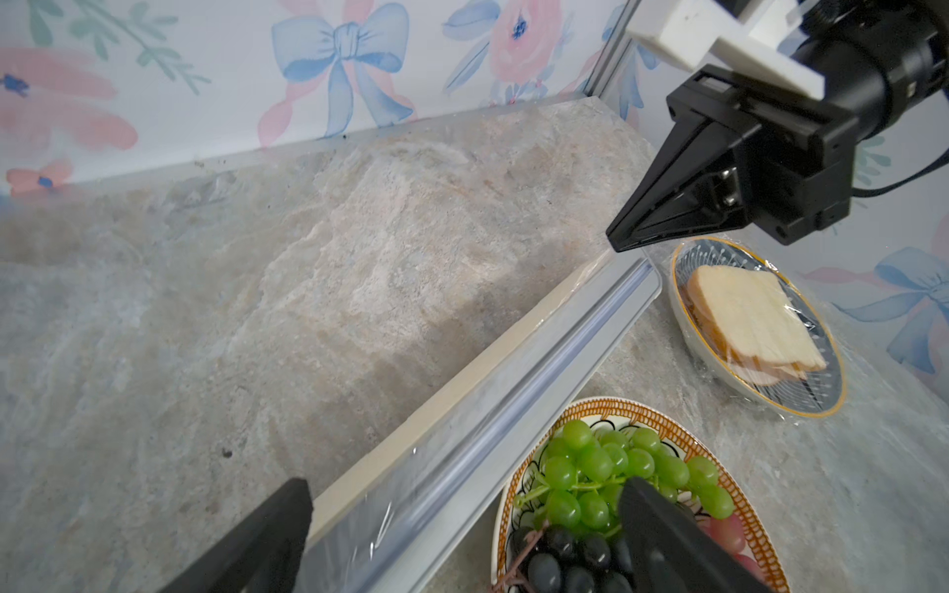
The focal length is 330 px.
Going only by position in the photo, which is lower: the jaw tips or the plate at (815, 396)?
The jaw tips.
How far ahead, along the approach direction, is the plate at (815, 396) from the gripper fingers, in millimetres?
187mm.
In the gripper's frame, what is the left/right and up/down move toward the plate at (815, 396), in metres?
0.341m right / 0.135m down.
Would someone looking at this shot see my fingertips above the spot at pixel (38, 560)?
Yes.
